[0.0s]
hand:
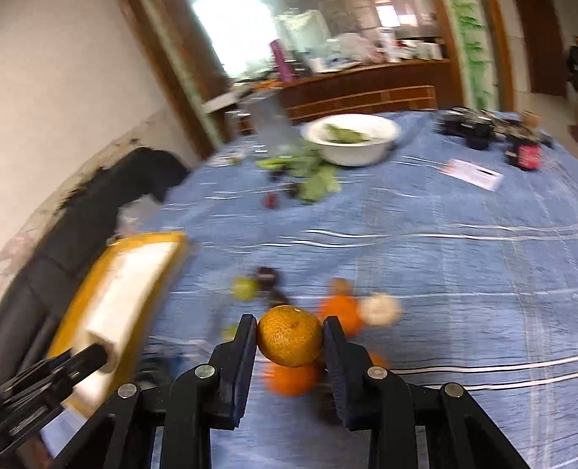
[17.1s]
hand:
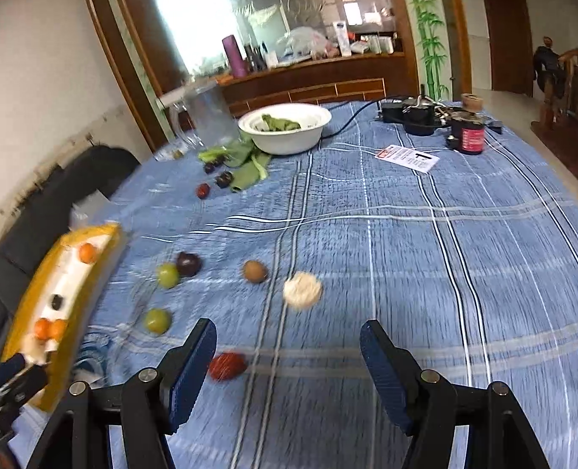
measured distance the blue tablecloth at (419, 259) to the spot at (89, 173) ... 143 cm
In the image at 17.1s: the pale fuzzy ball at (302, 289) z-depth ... 20 cm
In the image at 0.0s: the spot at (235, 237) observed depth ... 37 cm
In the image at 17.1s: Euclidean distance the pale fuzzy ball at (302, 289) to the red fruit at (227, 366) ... 8 cm
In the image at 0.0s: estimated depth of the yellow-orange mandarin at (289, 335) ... 11 cm
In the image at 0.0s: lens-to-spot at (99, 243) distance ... 94 cm
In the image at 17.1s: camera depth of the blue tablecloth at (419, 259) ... 21 cm
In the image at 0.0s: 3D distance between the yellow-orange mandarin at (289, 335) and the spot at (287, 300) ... 14 cm
